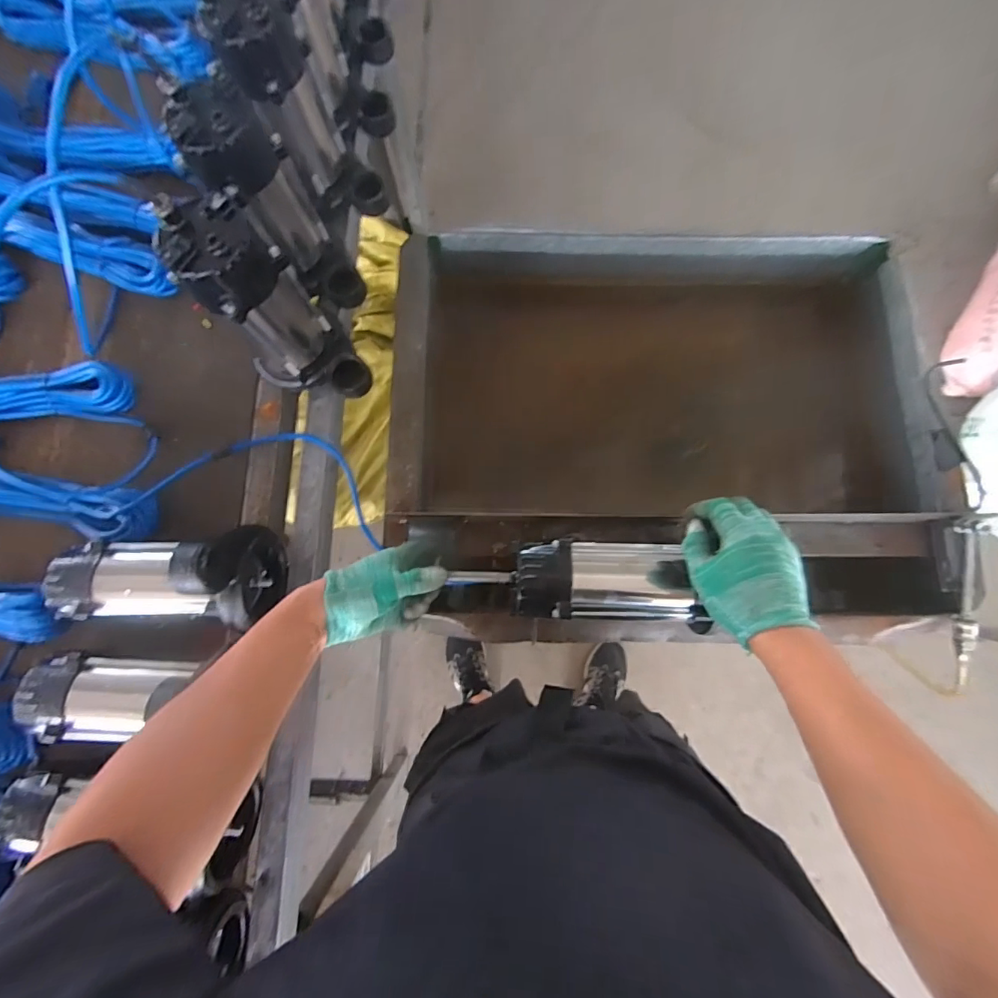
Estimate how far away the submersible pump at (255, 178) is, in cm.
57.7
